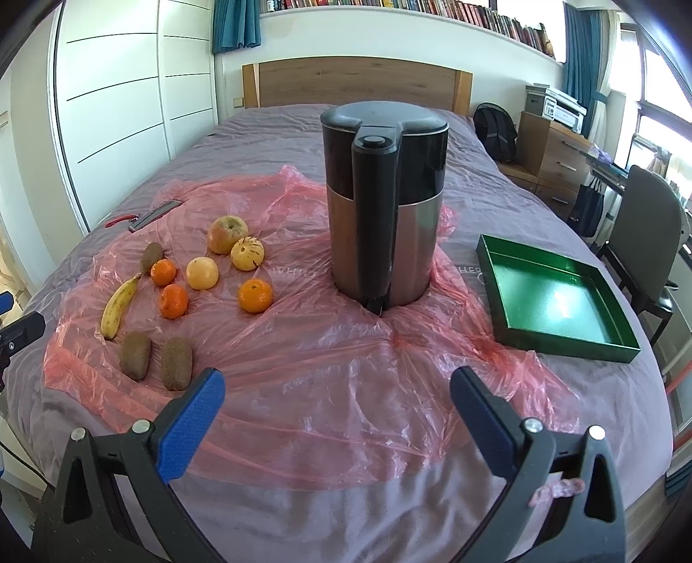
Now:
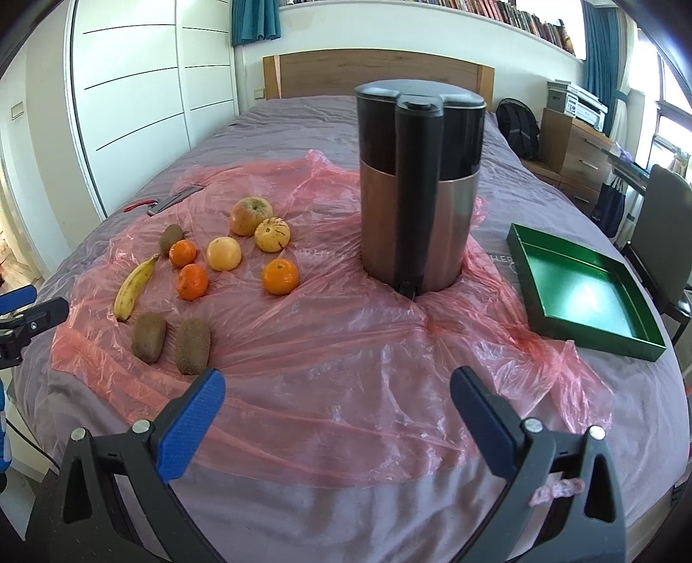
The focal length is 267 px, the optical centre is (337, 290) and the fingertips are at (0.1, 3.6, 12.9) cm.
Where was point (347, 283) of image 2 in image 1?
[318, 300]
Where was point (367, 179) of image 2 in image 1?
[333, 202]
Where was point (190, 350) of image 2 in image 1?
[174, 368]
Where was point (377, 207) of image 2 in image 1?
[343, 229]
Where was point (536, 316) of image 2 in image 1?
[500, 327]
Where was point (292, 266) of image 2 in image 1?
[265, 286]
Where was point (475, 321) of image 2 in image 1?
[439, 334]
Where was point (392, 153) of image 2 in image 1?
[351, 185]
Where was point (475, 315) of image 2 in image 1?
[438, 328]
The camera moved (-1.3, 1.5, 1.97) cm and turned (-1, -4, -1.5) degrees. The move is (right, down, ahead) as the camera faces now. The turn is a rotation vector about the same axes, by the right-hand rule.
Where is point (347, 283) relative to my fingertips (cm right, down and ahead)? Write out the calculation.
Same point in image 1: (318, 300)
Lens distortion: small
Corrected for the turn = (318, 300) rotated by (1, 4, 1.5) degrees = (336, 295)
Parallax in y = 295 - 283 = 12 px
Pixels from centre = 295 - 290 = 5 px
Depth = (focal length * move down - pixels from centre * move ahead) / parallax = (267 * 1.5 - 5 * 1.97) / 12 = (400.5 - 9.85) / 12 = 390.65 / 12 = 32.6 cm
Right of the camera = (x - centre x) * depth / focal length = (347 - 337) * 32.6 / 267 = 1.2 cm
Down from the camera = (y - centre y) * depth / focal length = (283 - 290) * 32.6 / 267 = -0.9 cm
From the fingertips = (right, down, depth) - fingertips = (1.2, -0.9, 32.6) - (0.1, 3.6, 12.9) = (1.1, -4.5, 19.7) cm
Would closing now pinch that exact spot? no
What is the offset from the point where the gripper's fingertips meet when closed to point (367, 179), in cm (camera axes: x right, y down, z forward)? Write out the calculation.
Same point in image 1: (333, 202)
Lens distortion: too large to triangulate
Estimated depth ~ 25.8 cm
Right of the camera ~ 3.1 cm
Down from the camera ~ -11.5 cm
From the fingertips = (right, down, depth) - fingertips = (3.1, -11.5, 25.8) - (0.1, 3.6, 12.9) = (3.0, -15.1, 12.9) cm
Would closing now pinch that exact spot? no
